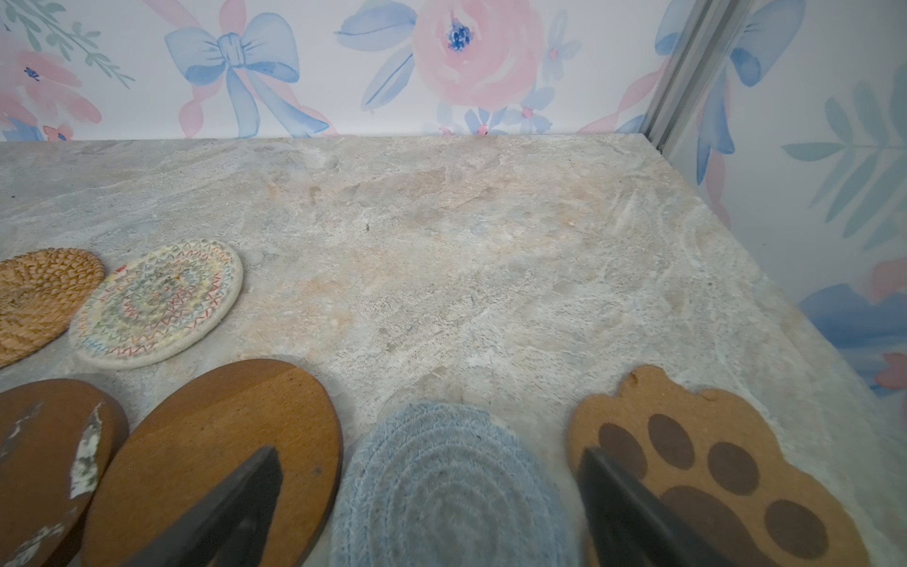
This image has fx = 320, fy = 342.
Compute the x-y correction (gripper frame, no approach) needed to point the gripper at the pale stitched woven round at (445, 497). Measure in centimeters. Move 0.9 cm to the right and 6.3 cm down.
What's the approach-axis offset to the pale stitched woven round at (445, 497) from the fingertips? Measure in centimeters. Estimated 2.9 cm.
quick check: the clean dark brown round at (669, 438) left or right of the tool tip Pretty sure it's right.
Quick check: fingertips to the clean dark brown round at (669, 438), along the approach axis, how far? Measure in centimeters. About 4.7 cm.
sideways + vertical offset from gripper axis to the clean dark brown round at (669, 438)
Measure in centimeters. In the gripper's frame, pointing the fingers straight at the clean dark brown round at (669, 438) calls for a shift of 12.3 cm to the right and 5.0 cm down.
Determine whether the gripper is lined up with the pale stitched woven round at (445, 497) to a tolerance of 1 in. No
